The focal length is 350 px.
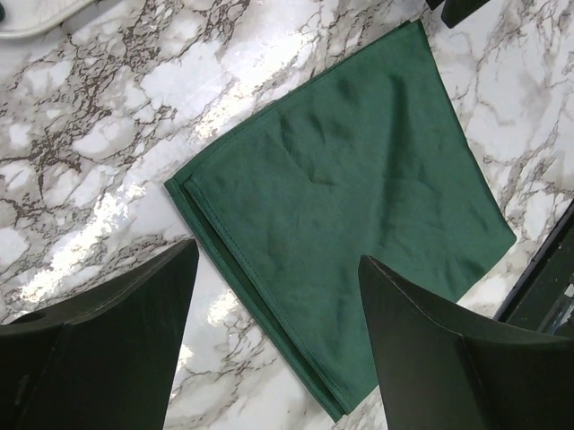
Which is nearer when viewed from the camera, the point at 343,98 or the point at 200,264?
the point at 200,264

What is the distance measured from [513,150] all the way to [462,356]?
37.4 centimetres

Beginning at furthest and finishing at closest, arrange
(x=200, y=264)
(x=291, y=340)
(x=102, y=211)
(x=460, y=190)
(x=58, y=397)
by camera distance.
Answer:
(x=460, y=190), (x=291, y=340), (x=200, y=264), (x=102, y=211), (x=58, y=397)

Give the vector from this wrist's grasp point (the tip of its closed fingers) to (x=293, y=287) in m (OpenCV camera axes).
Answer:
(0.010, 0.035, 0.128)

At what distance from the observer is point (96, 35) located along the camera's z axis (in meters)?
0.23

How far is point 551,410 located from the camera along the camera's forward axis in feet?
0.15

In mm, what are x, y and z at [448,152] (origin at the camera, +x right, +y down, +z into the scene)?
(146, -61, 319)

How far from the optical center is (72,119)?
223mm

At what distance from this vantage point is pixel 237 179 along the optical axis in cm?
25.9

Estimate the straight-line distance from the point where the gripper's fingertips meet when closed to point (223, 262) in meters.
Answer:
0.12

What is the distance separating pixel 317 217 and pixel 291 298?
0.07 metres

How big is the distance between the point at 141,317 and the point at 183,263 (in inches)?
1.54

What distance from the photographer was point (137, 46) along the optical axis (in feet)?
0.77

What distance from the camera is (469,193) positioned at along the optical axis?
12.84 inches

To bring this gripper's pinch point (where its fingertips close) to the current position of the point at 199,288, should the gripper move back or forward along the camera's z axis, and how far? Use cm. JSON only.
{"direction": "forward", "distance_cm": 10.6}

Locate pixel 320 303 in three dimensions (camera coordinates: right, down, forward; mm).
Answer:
(25, 68, 285)

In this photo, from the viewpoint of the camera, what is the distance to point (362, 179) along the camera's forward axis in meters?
0.29

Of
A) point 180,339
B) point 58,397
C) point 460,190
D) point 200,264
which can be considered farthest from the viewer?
point 460,190

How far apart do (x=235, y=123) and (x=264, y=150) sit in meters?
0.03

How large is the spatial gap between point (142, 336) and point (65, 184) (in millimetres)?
170

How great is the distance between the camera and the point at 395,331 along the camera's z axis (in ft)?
0.33

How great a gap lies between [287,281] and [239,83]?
154 mm

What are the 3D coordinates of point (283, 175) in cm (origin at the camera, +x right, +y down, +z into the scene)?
(-0.4, -3.4, 27.1)

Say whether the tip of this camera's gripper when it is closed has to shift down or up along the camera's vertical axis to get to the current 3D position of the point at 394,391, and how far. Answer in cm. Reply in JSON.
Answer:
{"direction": "down", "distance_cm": 3.1}

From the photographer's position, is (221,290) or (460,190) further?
(460,190)

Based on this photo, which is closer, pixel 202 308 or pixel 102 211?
pixel 102 211

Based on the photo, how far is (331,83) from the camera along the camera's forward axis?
281 millimetres
